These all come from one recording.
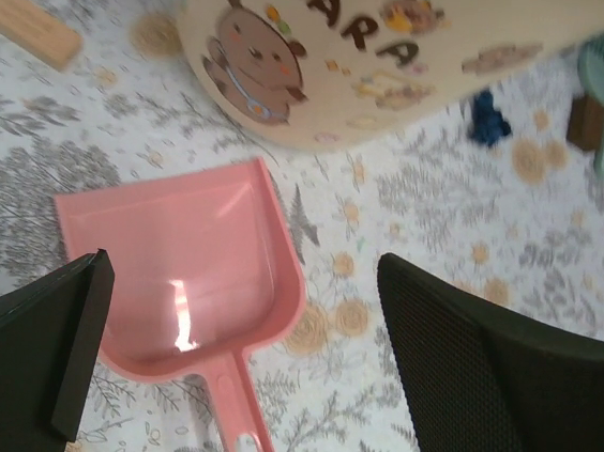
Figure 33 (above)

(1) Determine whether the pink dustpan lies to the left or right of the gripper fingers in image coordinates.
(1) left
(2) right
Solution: 1
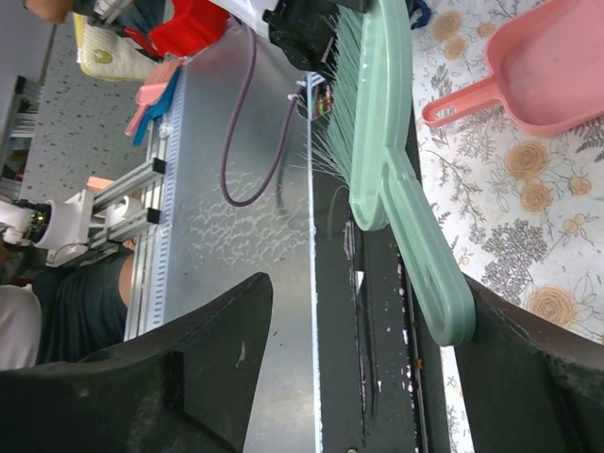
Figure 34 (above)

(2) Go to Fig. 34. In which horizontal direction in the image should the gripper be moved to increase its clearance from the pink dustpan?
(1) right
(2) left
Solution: 2
